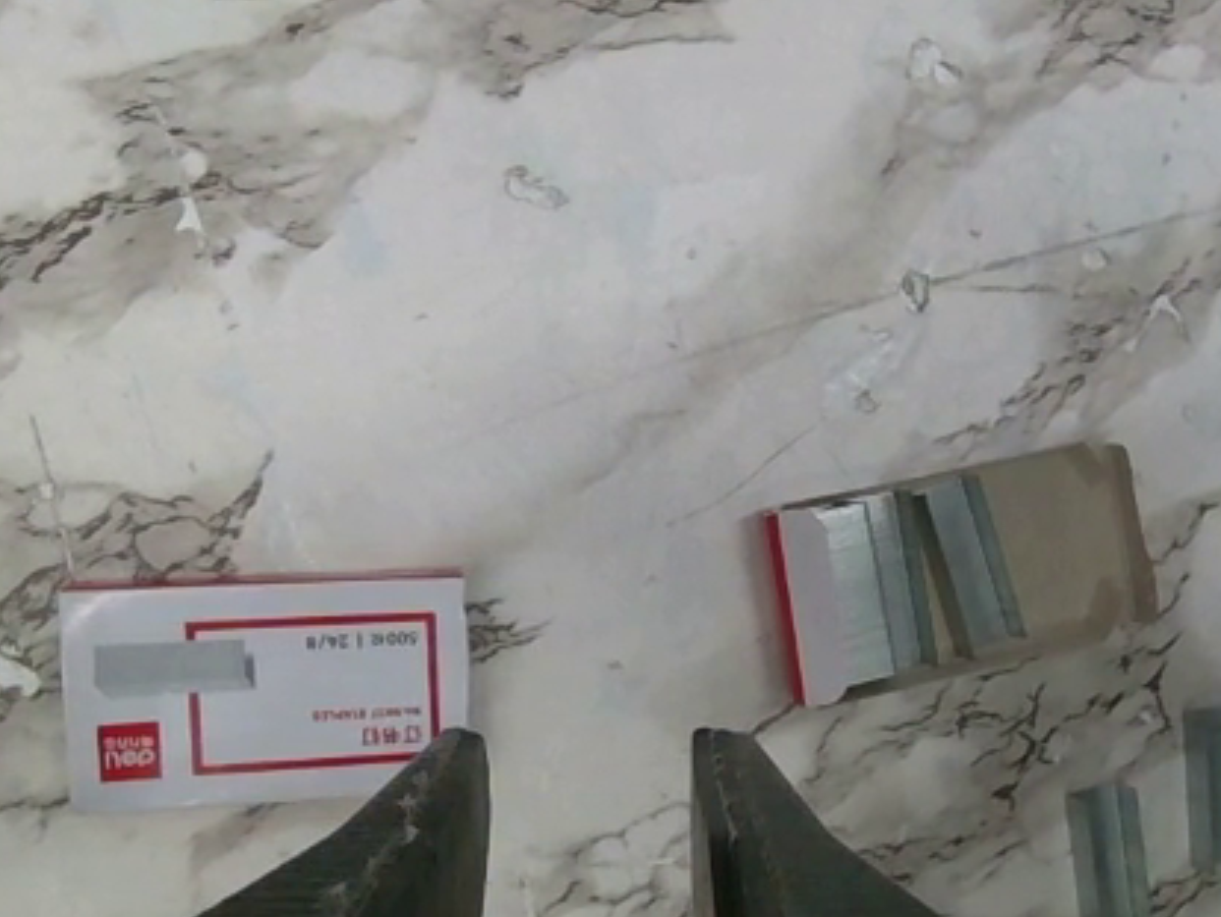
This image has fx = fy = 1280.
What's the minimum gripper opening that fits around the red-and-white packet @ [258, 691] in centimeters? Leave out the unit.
3.9
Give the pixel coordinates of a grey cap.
not found
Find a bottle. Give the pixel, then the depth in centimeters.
not in the image
